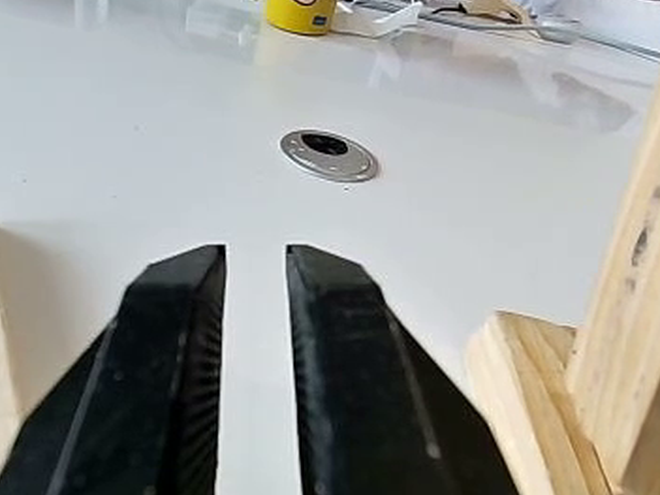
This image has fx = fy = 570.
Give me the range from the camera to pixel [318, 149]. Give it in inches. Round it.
13 in
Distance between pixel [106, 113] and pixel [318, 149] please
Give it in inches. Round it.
5 in
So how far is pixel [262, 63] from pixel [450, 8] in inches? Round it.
19 in
